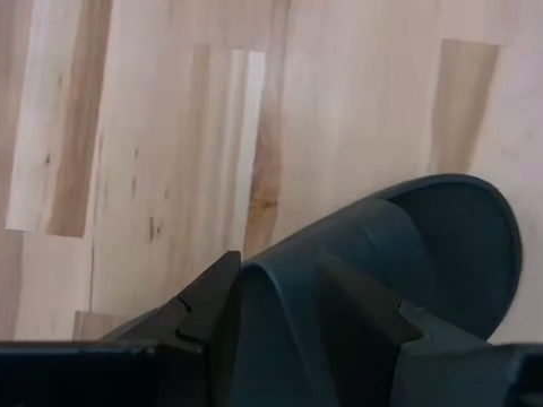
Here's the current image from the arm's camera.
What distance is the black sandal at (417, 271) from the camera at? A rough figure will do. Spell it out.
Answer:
Sixteen centimetres.
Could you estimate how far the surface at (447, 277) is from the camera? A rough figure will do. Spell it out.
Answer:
Eighteen centimetres.
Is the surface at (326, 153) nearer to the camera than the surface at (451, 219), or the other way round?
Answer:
The surface at (451, 219).
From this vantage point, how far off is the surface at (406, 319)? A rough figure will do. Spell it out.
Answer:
Seven centimetres.
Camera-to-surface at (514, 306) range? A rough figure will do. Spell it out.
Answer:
Twenty-two centimetres.
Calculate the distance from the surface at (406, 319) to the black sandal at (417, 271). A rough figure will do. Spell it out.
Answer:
Ten centimetres.
